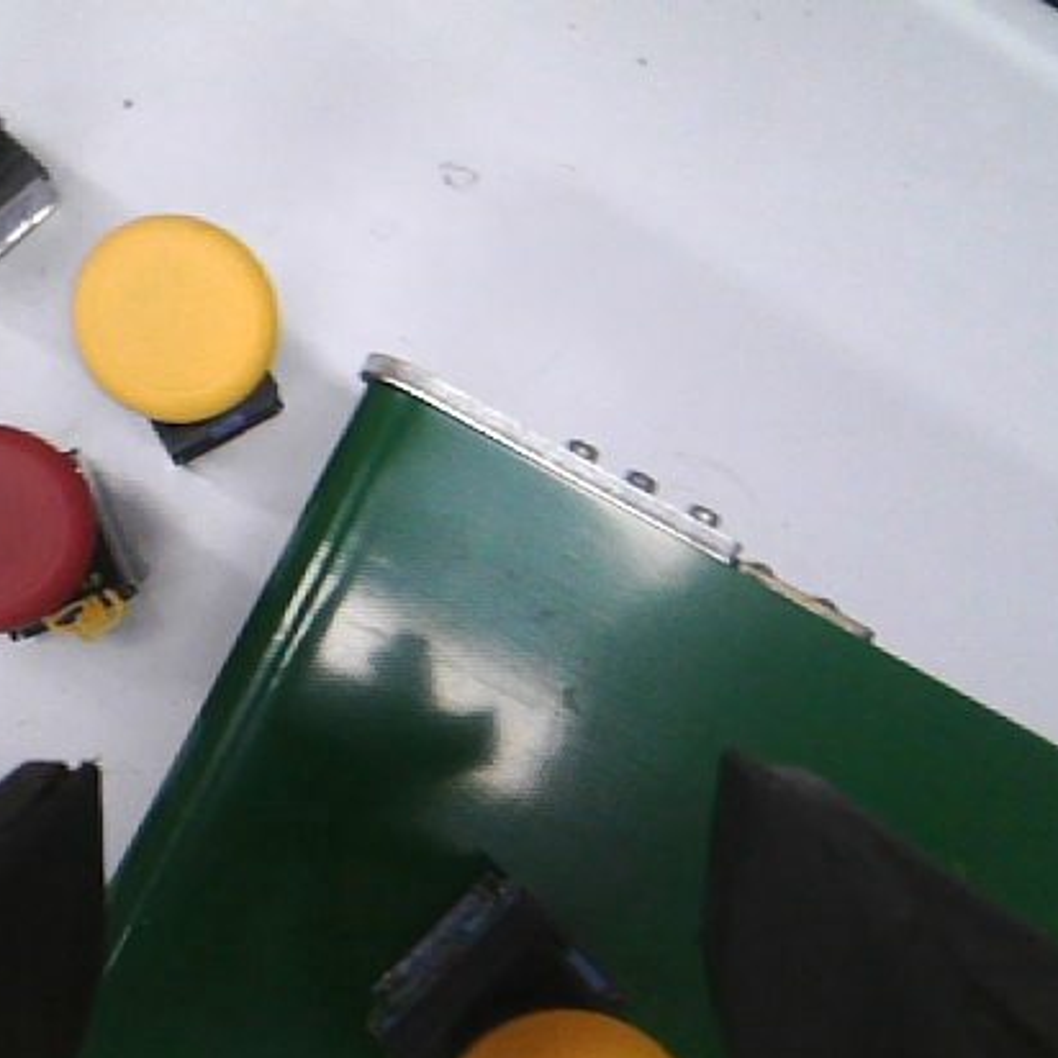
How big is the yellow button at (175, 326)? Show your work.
Physical size ~ 3.8 cm
Edge pixels: (175, 216), (175, 422)
Size in the image = 422 - 216 = 206 px
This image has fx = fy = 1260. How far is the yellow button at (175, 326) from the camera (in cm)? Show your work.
Depth = focal length * physical size / size in the image = 1260 * 3.8 / 206 = 23.2 cm
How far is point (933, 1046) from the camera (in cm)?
8.0
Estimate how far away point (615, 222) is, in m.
0.318
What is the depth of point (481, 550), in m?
0.243
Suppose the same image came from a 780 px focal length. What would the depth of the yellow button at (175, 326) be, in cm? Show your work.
Depth = focal length * physical size / size in the image = 780 * 3.8 / 206 = 14.4 cm
